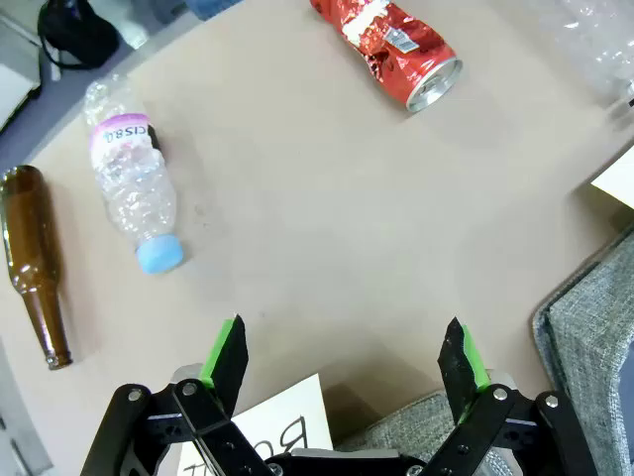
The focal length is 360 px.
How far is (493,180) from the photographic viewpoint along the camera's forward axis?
0.754ft

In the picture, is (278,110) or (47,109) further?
(47,109)

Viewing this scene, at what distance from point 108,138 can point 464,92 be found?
266mm

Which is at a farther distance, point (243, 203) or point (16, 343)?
point (16, 343)

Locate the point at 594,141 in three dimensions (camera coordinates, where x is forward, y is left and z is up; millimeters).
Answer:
(217, -222, 81)

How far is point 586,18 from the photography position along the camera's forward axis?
0.725 feet

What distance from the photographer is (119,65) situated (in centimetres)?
146.5

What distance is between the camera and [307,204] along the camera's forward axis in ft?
0.821

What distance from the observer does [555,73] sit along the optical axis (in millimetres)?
226

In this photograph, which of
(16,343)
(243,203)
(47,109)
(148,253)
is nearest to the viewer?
(148,253)

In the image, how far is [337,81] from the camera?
0.833ft

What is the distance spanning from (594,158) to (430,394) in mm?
221

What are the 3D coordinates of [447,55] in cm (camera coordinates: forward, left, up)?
(19.7, -8.3, 12.0)

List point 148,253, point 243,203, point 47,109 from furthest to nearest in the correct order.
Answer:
point 47,109 → point 243,203 → point 148,253

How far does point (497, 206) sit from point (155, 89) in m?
0.301

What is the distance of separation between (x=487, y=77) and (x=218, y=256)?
247 millimetres

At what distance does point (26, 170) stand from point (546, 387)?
49.5cm

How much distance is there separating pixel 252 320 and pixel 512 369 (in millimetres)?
191

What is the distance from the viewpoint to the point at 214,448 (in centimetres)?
7.2

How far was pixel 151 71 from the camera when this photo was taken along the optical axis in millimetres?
287

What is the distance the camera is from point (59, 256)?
0.288 meters

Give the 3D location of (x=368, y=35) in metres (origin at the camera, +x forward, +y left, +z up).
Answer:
(0.216, -0.035, 0.142)

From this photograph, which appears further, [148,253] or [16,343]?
[16,343]
